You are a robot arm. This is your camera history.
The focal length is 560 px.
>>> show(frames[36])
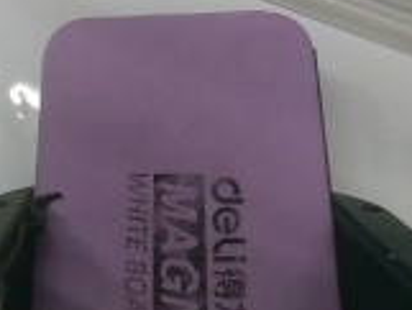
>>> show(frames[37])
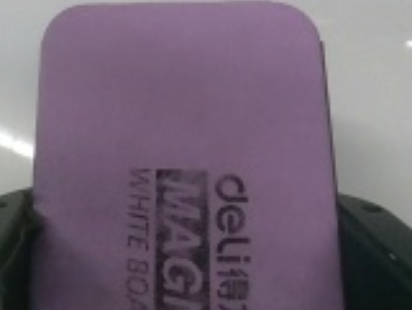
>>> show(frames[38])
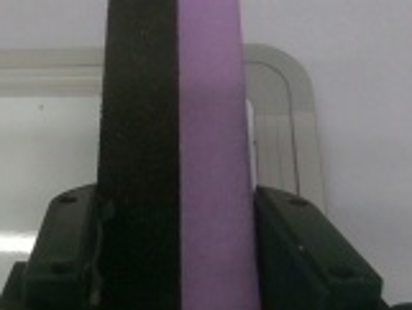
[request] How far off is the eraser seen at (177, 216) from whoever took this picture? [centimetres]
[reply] 9.4 cm
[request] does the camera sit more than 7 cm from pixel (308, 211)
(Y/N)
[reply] Y
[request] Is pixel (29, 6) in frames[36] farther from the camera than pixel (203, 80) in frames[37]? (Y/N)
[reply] Y
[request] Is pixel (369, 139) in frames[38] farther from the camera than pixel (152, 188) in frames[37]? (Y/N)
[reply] Y
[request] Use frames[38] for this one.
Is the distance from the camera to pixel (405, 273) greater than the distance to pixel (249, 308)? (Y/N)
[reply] Y
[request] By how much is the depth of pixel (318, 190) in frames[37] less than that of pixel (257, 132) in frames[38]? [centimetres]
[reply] 7.7 cm
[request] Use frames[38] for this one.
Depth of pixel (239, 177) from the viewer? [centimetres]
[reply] 9.8 cm
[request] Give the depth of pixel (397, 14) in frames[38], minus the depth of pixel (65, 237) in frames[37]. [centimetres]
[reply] 11.9 cm
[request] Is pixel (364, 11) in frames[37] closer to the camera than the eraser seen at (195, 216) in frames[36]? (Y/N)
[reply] N
